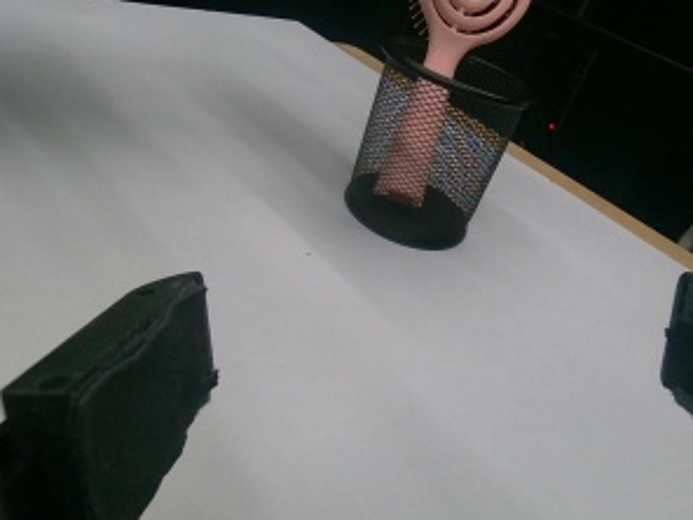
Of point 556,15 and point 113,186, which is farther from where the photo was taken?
point 556,15

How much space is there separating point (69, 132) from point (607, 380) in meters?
0.326

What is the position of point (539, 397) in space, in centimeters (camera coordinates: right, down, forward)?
(8.9, 6.3, 22.7)

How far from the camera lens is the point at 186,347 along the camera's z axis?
8.1cm

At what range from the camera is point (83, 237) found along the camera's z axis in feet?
0.784

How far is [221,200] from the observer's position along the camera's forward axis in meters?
0.292

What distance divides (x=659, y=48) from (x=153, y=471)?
1816mm

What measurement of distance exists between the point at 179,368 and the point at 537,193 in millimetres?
405

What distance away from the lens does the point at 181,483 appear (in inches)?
6.30

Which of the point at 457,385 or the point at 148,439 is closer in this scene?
the point at 148,439

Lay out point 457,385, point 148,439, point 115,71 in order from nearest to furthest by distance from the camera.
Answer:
1. point 148,439
2. point 457,385
3. point 115,71

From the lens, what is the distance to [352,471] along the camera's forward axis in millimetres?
176

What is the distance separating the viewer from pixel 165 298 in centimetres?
8.1

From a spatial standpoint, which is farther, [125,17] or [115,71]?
[125,17]

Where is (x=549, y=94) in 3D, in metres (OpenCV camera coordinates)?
(0.800, -0.652, 1.935)

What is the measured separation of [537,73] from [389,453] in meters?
1.732

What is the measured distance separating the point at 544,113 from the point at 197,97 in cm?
187.0

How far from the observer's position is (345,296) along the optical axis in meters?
0.251

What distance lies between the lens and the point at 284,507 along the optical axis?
0.161 meters

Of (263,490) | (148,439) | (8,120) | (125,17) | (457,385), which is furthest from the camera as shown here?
(125,17)

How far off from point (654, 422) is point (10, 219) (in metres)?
0.311

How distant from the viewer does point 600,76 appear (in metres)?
1.737

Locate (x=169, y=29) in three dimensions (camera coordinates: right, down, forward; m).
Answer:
(-0.169, -0.223, 0.508)
